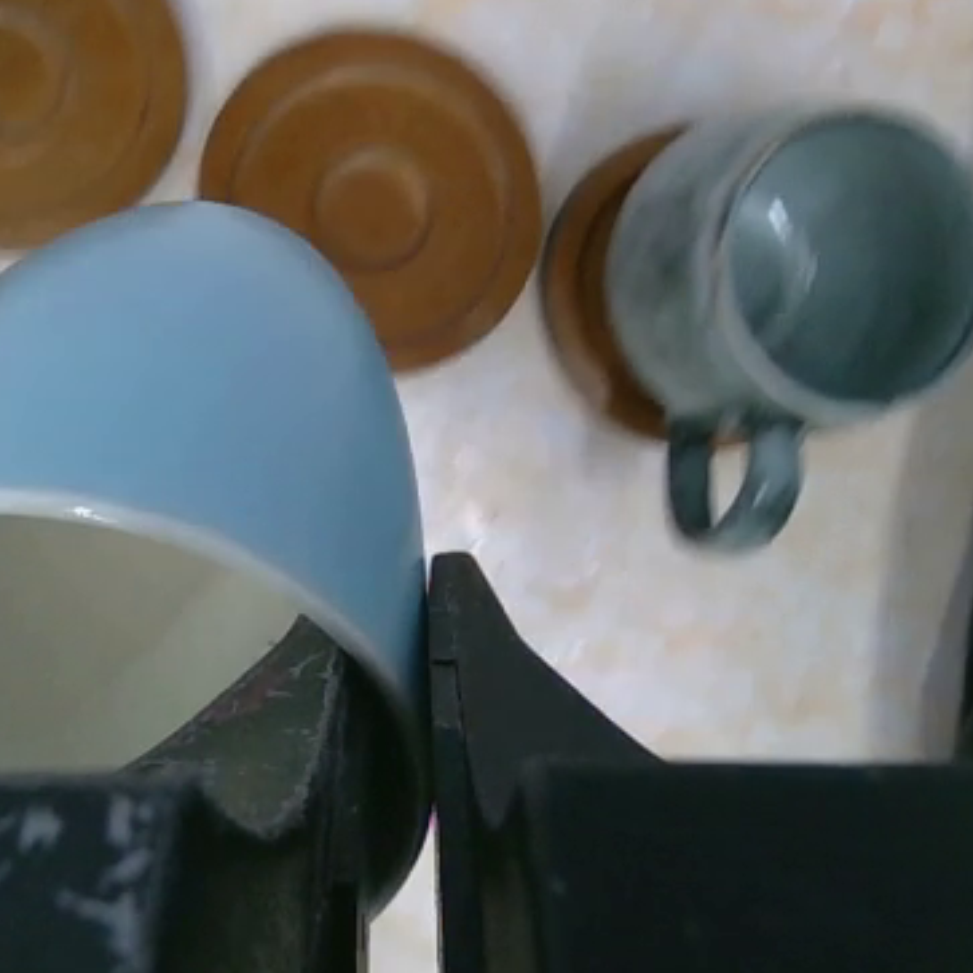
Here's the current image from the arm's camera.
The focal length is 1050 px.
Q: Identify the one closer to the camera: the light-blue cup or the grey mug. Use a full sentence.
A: Measured from the camera, the closer of the light-blue cup and the grey mug is the light-blue cup.
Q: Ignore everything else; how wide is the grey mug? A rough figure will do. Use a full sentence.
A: For the grey mug, the width is 100 millimeters.
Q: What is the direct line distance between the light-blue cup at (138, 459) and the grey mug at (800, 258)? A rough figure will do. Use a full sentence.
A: As the crow flies, the light-blue cup at (138, 459) to the grey mug at (800, 258) is 284 millimeters.
